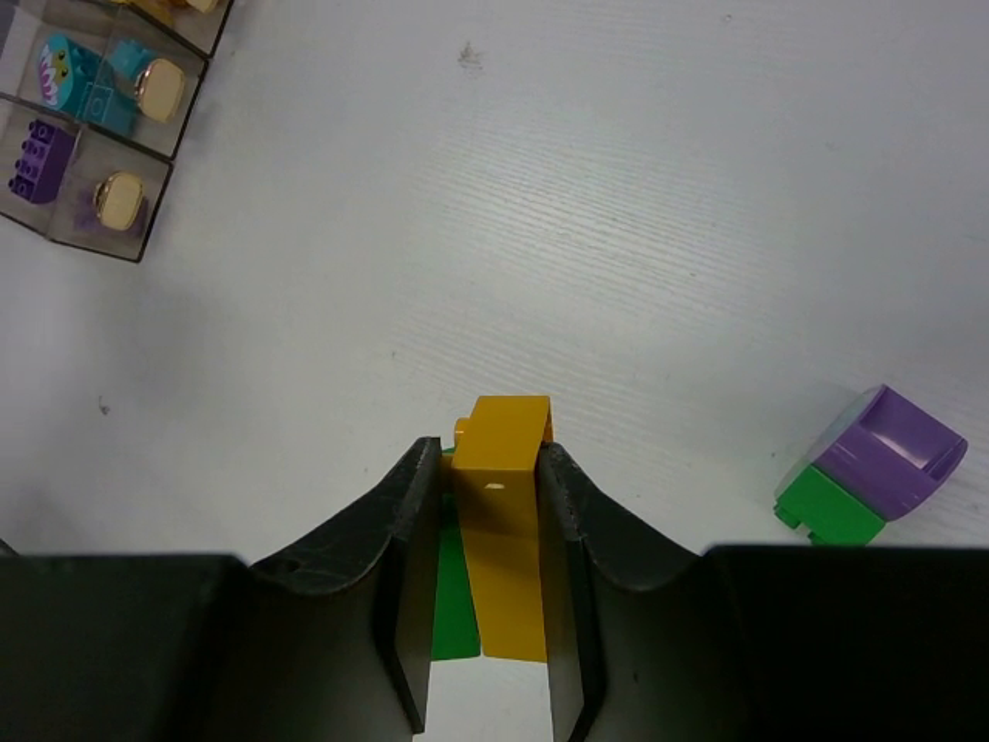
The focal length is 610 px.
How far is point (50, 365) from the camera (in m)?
0.47
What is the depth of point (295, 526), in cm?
36.6
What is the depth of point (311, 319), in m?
0.38
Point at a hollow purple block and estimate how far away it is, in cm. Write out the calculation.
Position in the image: (887, 452)
Endpoints: (855, 495), (921, 409)
Apparent size = sqrt((921 - 855)^2 + (495 - 409)^2) = 108 px
True size ≈ 3.7 cm
Depth = focal length * true size / apparent size = 610 * 3.7 / 108 = 20.9 cm
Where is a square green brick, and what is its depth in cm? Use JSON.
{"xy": [836, 518], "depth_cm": 21.5}
